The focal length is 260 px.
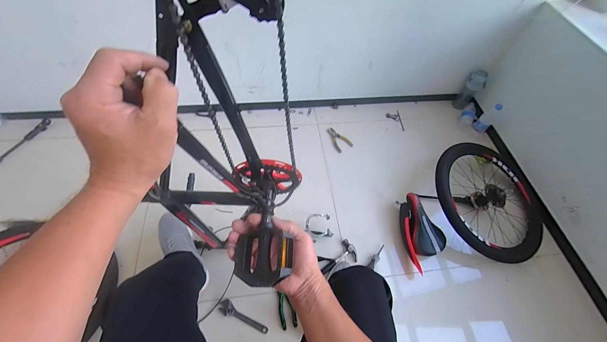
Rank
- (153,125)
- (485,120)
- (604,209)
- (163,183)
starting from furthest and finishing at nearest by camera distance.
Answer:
1. (485,120)
2. (604,209)
3. (163,183)
4. (153,125)

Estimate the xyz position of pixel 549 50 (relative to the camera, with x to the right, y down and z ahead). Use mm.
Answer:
(990, -486, 1029)

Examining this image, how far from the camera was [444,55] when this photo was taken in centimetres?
118.6

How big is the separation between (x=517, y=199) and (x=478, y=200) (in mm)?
160

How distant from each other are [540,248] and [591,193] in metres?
0.27

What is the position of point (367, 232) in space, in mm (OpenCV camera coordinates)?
(266, 257, 1064)

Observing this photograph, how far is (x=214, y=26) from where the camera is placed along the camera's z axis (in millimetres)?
1027

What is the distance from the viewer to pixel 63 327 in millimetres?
197

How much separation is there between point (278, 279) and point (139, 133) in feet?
0.85

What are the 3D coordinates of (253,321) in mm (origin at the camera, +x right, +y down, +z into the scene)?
(-175, 521, 887)

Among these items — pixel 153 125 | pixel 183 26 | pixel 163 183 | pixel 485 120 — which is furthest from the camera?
pixel 485 120

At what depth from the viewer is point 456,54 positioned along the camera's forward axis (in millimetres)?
1183

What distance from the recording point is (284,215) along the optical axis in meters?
1.11

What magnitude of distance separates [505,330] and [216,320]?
160.0 centimetres

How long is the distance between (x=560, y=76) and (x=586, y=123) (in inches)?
8.90

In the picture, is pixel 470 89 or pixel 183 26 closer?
pixel 183 26

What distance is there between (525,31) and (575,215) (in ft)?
2.53

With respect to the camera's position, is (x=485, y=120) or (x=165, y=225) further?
(x=485, y=120)

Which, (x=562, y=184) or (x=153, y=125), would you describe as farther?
(x=562, y=184)

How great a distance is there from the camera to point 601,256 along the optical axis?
87.6cm

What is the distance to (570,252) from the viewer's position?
99.2 centimetres

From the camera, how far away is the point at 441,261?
2.38m

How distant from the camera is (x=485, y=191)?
105.4 centimetres
